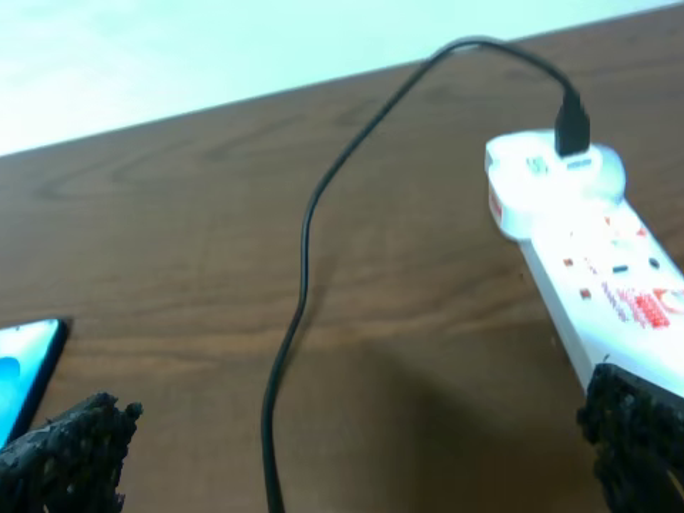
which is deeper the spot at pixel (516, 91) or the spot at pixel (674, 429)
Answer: The spot at pixel (516, 91)
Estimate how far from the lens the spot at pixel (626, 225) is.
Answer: 26.1cm
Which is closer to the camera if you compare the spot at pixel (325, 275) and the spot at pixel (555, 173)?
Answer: The spot at pixel (555, 173)
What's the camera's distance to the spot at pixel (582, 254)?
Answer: 25.3cm
